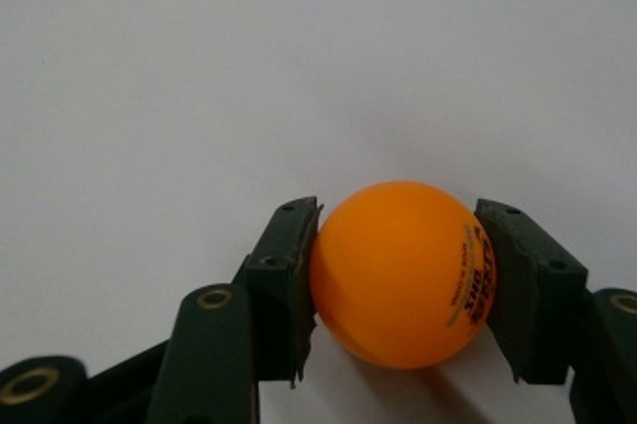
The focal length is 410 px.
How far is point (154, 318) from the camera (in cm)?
11.3
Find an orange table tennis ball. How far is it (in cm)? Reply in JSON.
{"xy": [401, 265], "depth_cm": 6.9}
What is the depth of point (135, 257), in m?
0.121
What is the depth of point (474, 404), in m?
0.099
